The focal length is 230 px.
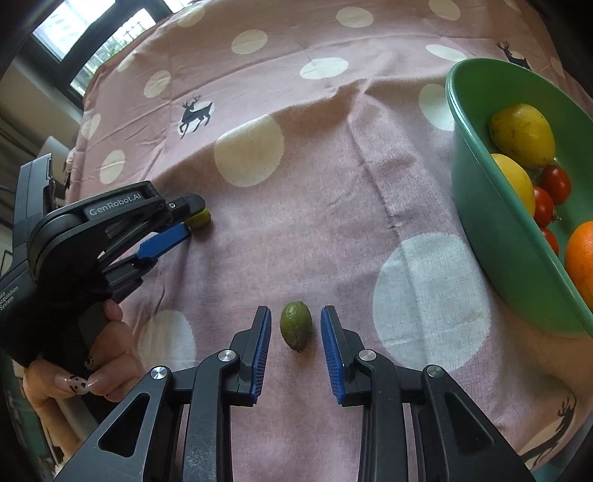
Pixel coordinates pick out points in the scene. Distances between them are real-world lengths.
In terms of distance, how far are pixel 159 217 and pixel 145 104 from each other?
382mm

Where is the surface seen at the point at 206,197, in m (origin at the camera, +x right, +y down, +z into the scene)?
(-0.083, -0.052, 0.199)

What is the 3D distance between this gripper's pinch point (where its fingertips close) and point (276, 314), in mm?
21

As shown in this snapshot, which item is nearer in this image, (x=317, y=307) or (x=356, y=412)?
(x=356, y=412)

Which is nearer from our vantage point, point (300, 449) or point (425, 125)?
point (300, 449)

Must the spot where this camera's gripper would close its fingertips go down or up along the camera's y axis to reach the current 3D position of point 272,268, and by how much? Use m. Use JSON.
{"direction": "up", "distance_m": 0.026}

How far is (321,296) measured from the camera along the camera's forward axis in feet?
0.445

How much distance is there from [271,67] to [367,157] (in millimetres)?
267

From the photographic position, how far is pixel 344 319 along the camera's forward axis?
0.125 metres

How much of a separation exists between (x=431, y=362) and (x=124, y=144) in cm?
51.1

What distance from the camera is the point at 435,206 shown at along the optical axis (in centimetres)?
10.1

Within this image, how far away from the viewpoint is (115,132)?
30.2 cm

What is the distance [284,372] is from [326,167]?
14.4 cm

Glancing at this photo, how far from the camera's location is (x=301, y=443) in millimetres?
102

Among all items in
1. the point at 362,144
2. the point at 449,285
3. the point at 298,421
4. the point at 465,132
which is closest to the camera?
the point at 465,132

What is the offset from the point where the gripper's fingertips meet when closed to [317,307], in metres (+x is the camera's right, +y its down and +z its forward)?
(0.012, -0.004, 0.005)

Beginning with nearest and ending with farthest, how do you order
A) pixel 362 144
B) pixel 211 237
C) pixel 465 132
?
pixel 465 132 → pixel 362 144 → pixel 211 237

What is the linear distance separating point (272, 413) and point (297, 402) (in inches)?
0.77

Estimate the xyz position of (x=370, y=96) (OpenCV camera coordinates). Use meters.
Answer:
(0.060, -0.124, 0.143)

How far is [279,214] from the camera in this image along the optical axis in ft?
0.555

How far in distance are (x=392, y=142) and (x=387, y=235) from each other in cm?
6.3

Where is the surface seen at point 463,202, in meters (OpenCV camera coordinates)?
(0.091, -0.027, 0.097)

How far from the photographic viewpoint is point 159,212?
12.5cm

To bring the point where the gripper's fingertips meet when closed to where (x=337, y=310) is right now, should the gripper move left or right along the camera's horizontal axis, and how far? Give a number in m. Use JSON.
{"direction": "right", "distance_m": 0.024}

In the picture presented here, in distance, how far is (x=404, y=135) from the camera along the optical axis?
0.399 feet

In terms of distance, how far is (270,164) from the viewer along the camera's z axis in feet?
0.595

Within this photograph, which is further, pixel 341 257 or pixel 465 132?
pixel 341 257
